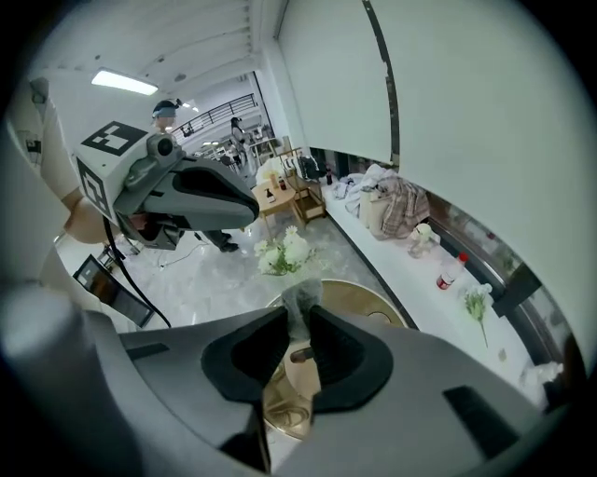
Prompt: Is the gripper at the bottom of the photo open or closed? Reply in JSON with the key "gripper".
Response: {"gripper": "closed"}

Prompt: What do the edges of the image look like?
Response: The corners are black and the view is curved, as with a fisheye lens.

Prompt: Could you work out the distance between pixel 302,168 and pixel 283,226 in centimeters?
Response: 81 cm

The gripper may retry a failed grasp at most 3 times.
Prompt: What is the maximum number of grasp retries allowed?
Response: The gripper may retry a failed grasp at most 3 times.

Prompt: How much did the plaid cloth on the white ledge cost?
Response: Can't tell from the photo.

